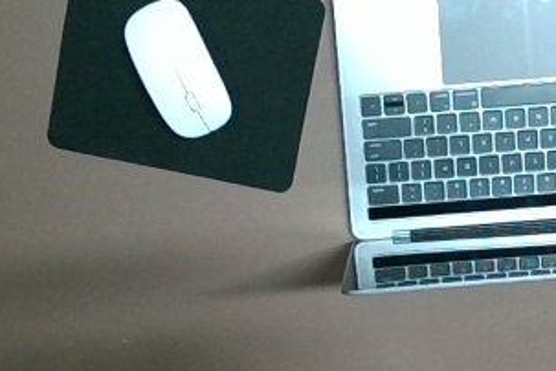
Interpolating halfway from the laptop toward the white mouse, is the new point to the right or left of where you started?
left
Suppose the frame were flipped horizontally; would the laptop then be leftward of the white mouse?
yes
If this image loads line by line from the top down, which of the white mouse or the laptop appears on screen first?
the white mouse
